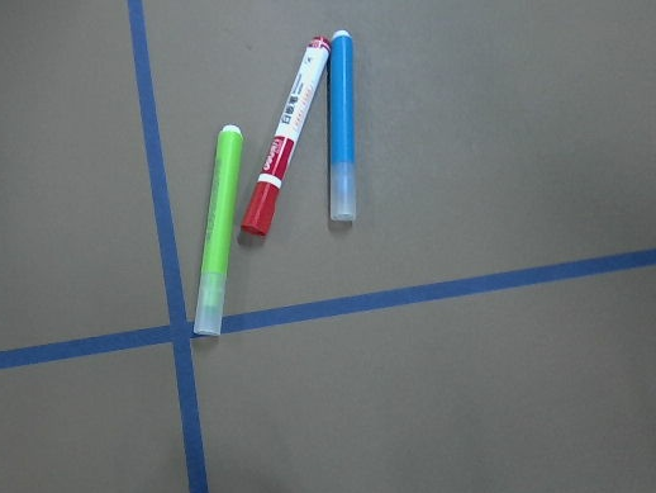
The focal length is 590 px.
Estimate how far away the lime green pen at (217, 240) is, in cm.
37.1
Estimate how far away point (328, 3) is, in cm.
41.6
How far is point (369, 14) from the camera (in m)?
0.414
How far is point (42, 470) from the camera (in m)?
0.320
